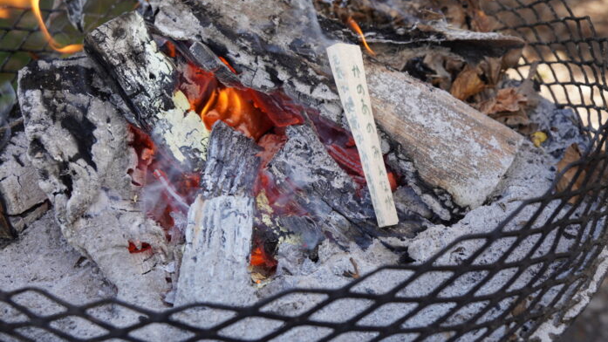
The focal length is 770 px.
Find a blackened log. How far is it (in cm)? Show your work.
Location: (91, 174)
Opposite edges: (44, 61), (146, 305)
Apparent span = √((146 - 44)² + (305 - 61)²) = 264 px
Real span ≈ 22.7 cm
Distance from the camera = focal length × real span / apparent span = 770 × 22.7 / 264 = 66.2 cm
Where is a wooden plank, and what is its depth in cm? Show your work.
Location: (362, 126)
Opposite edges: (341, 44), (390, 225)
Apparent span = √((390 - 341)² + (225 - 44)²) = 188 px
Real span ≈ 16.1 cm
Distance from the camera = focal length × real span / apparent span = 770 × 16.1 / 188 = 65.9 cm
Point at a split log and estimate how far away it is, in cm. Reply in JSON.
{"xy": [312, 84], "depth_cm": 67.9}
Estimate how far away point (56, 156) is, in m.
0.643
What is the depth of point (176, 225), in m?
0.671
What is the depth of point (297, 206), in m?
0.682
